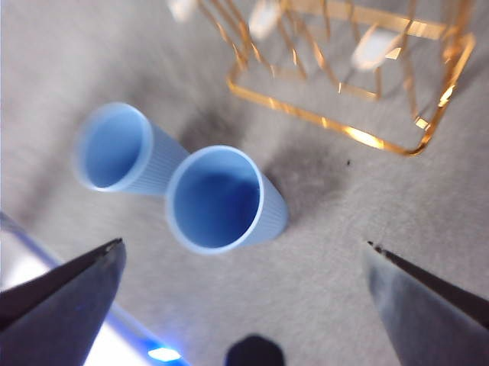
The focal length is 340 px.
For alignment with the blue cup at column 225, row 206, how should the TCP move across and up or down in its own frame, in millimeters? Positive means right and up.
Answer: -25, -75
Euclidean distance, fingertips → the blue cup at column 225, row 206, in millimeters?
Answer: 213
